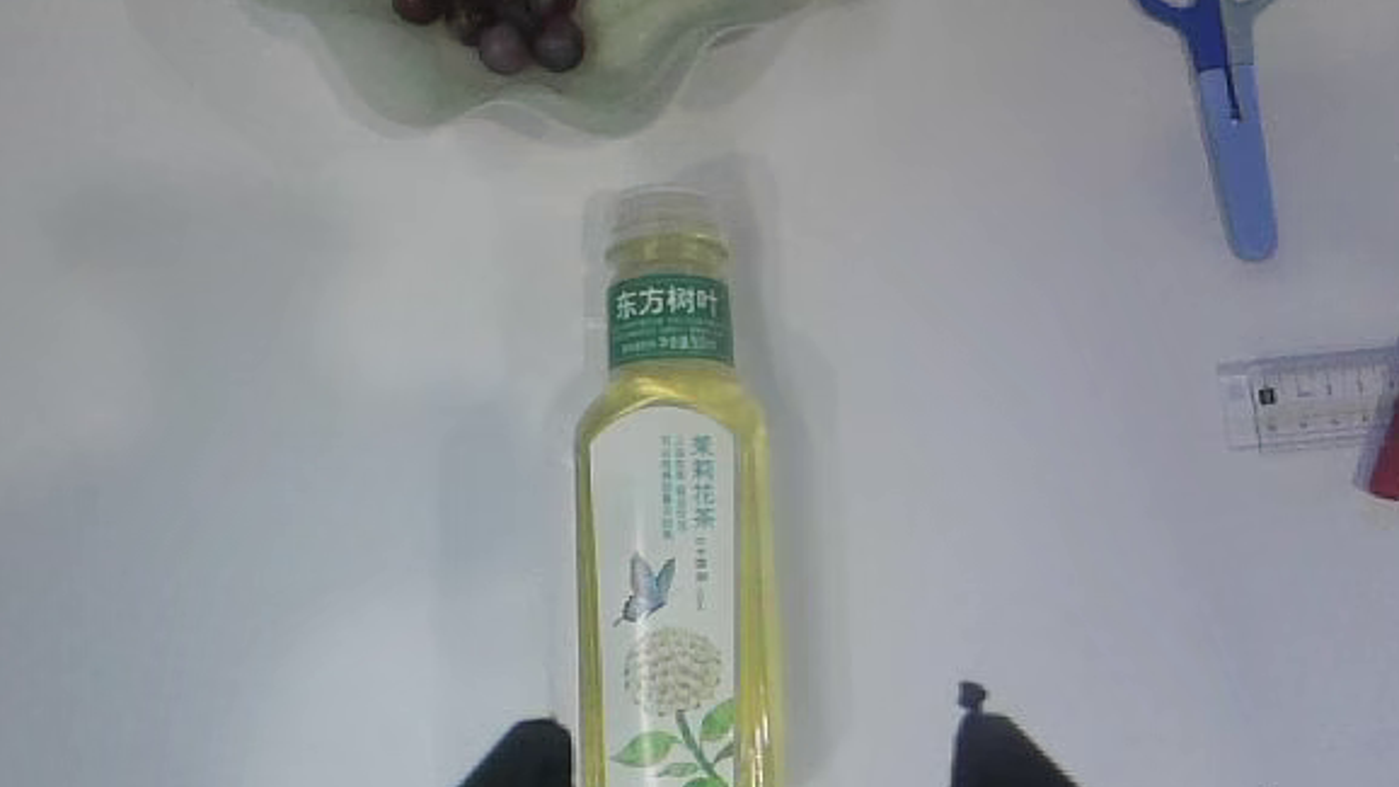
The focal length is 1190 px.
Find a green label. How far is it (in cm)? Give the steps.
Location: (664, 318)
Endpoints: (611, 321), (727, 317)
Apparent size = sqrt((727 - 611)**2 + (321 - 317)**2) = 116 px
Physical size ~ 3.7 cm
Depth = focal length * physical size / apparent size = 1190 * 3.7 / 116 = 38.0 cm
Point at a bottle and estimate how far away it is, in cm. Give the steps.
Location: (674, 541)
Endpoints: (576, 517), (767, 513)
Apparent size = sqrt((767 - 576)**2 + (517 - 513)**2) = 191 px
Physical size ~ 5.8 cm
Depth = focal length * physical size / apparent size = 1190 * 5.8 / 191 = 36.1 cm
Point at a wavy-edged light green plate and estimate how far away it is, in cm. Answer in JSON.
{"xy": [652, 3], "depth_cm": 44.0}
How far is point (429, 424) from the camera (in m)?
0.428
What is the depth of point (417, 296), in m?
0.434
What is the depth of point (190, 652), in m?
0.423
